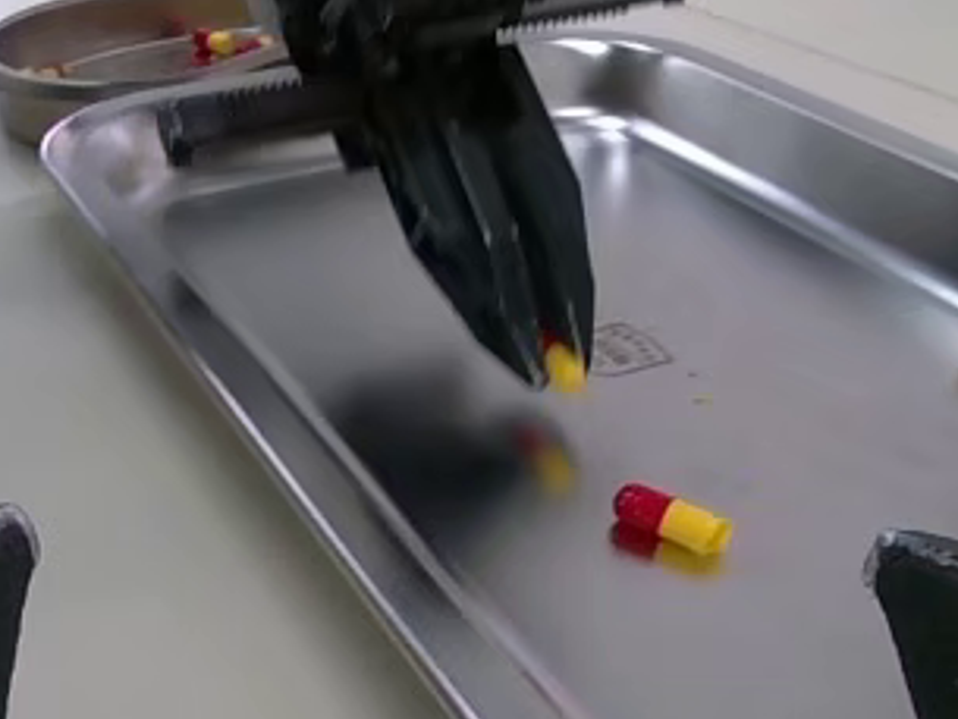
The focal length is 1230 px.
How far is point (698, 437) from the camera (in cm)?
25.9
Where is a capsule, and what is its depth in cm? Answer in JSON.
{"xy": [645, 507], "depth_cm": 23.3}
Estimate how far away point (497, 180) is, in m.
0.26
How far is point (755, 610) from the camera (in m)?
0.22
